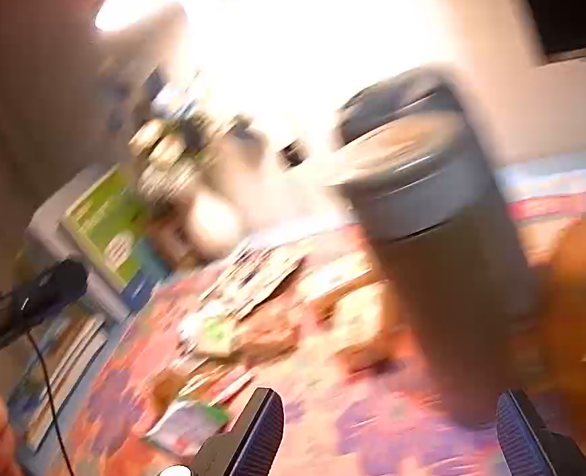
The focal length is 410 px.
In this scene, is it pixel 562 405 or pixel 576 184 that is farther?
pixel 576 184

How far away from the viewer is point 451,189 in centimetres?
15.6

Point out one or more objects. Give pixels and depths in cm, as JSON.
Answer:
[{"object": "tall grey lidded canister", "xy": [442, 243], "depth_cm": 16.6}]

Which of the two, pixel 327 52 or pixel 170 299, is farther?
pixel 170 299

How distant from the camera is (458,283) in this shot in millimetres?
176

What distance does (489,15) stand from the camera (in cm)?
41.1

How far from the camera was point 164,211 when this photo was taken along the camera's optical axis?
2.668 feet

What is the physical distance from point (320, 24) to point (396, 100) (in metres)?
0.36

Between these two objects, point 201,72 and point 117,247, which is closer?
point 201,72

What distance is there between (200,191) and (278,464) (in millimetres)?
515

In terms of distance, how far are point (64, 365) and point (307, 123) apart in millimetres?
643

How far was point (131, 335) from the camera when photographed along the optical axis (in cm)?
70.2

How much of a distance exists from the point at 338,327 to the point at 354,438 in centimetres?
10.5

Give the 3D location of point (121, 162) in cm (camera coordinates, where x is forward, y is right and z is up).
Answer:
(84.4, -38.3, 17.1)

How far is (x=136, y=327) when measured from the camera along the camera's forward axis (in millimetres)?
718

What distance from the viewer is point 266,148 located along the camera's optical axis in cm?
68.1

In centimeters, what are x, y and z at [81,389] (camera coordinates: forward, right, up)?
(65.2, -40.4, -25.6)

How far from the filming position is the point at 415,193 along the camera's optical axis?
15.7 cm
